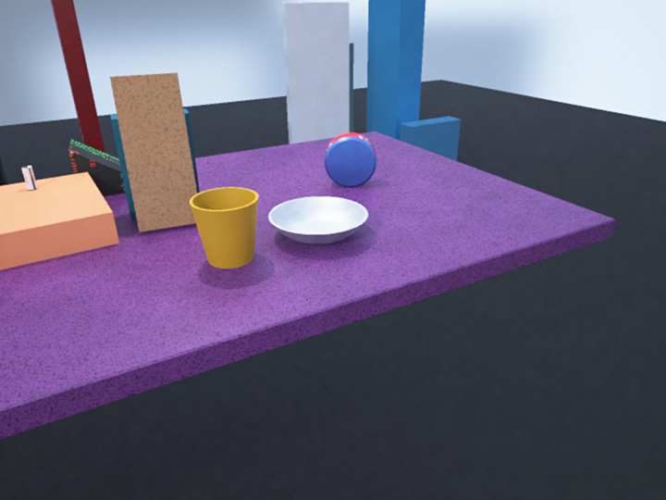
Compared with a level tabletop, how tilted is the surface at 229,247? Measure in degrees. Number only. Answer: 81
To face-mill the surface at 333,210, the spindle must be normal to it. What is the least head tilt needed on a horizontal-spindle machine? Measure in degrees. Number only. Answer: 46
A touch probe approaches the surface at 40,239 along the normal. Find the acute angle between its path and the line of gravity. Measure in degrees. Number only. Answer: 90
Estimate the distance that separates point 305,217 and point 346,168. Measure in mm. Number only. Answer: 158
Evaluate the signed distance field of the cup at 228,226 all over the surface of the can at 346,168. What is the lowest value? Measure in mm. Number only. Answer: 239
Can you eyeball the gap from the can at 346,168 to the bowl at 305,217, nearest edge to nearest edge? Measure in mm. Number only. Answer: 119
